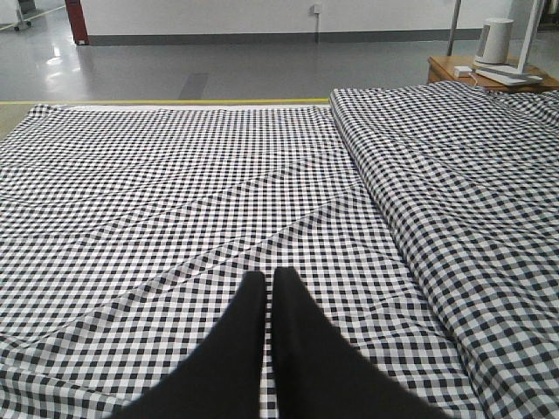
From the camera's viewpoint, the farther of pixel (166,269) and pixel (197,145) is pixel (197,145).
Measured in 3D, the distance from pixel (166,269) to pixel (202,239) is ten centimetres.
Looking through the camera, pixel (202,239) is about eighty-one centimetres away.
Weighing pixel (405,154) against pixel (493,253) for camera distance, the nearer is pixel (493,253).
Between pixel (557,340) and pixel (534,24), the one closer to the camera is pixel (557,340).
